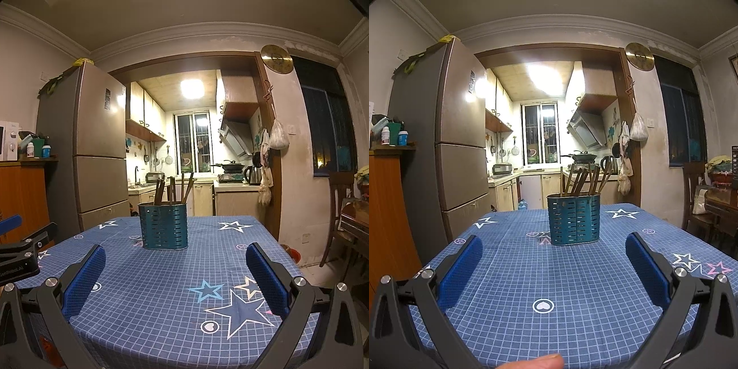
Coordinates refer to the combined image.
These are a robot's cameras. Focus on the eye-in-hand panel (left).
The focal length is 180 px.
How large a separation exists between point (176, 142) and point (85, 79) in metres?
2.904

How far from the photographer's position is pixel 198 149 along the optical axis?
3710 mm

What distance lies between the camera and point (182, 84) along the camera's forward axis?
242.5 cm

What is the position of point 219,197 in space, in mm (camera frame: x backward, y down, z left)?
(-1696, 127, -350)

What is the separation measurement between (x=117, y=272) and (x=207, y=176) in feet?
10.800

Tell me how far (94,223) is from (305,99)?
2.088m

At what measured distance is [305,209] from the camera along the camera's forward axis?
1301 mm

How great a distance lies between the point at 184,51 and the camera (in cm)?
136.8

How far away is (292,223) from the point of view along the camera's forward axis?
4.354ft

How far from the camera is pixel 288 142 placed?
1274 millimetres

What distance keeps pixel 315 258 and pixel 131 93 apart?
2.887m

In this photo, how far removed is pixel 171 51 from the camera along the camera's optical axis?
1388 mm

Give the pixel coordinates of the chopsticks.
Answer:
(173, 190)

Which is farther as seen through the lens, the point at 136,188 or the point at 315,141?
the point at 136,188

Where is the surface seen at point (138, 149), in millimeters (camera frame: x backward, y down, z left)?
(-3115, -653, 838)

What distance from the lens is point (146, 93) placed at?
2465 millimetres

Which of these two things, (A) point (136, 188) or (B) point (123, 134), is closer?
(B) point (123, 134)
